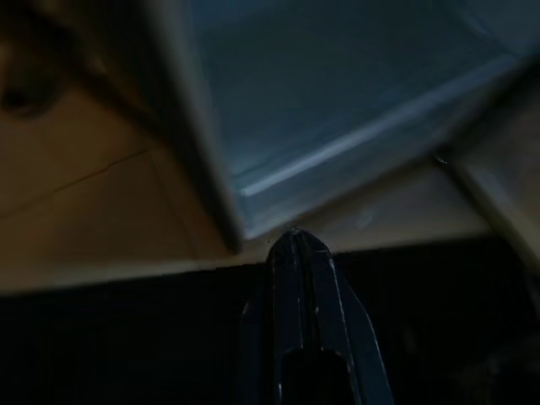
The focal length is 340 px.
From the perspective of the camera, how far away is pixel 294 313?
0.07 m

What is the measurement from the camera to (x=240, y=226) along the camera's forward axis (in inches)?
20.32

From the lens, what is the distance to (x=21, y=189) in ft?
2.58

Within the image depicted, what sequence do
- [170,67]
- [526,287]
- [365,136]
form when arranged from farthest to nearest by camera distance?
[526,287]
[365,136]
[170,67]

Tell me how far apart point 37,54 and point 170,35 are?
37.3 centimetres

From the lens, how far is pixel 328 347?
0.219ft

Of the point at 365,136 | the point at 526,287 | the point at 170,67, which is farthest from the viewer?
the point at 526,287

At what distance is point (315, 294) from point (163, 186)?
72.5cm

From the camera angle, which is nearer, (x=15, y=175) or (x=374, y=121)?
(x=374, y=121)

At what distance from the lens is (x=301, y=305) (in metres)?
0.07

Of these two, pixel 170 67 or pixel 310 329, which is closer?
pixel 310 329

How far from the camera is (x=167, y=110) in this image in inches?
8.06

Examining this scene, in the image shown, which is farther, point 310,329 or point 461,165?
point 461,165

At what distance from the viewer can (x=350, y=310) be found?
0.239 feet

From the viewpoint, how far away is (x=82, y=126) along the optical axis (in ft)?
2.67

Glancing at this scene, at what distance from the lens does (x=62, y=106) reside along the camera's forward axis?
2.709ft

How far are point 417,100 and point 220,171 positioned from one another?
30.6 cm

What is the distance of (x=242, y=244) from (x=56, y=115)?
1.922 ft

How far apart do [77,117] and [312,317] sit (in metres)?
0.91

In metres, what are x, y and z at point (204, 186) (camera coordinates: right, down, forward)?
(-0.061, -0.017, 0.316)

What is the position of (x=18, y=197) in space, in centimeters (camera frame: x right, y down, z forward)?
(-57.9, -1.6, 78.2)

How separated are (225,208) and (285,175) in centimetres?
8.7

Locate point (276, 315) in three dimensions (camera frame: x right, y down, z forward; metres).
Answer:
(0.001, 0.024, 0.073)
